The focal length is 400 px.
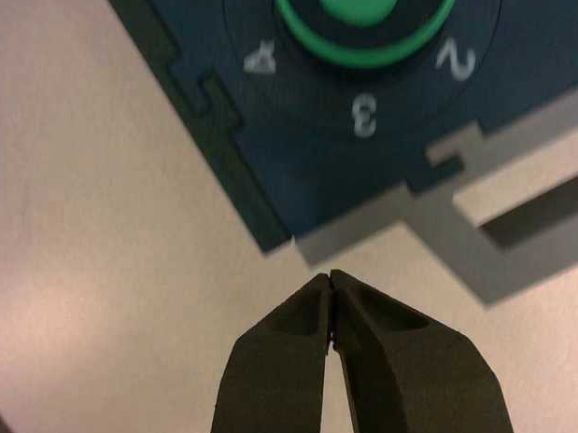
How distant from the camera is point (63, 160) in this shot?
0.696 ft

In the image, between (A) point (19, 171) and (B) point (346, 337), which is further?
(A) point (19, 171)

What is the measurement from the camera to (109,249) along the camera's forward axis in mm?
220

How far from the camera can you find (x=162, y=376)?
232 mm

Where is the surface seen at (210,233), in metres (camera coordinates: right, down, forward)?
(-0.041, 0.009, 0.212)

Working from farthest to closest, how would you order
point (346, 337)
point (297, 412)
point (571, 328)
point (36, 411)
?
point (36, 411) → point (571, 328) → point (346, 337) → point (297, 412)

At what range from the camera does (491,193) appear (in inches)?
7.57

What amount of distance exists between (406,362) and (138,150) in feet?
0.580

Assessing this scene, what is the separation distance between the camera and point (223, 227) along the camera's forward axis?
21.0 centimetres

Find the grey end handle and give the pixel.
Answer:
[568, 202]

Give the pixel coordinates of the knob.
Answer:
(363, 10)

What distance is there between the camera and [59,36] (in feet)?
0.655

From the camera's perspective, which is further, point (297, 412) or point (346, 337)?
point (346, 337)

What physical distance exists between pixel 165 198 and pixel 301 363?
0.156 m

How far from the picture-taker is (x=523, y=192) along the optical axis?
19.1cm

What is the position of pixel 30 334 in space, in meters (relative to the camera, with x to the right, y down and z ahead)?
(-0.151, 0.069, 0.235)

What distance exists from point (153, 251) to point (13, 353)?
0.367 feet

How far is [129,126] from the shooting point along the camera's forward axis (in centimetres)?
20.5

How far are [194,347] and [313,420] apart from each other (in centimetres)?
17.2
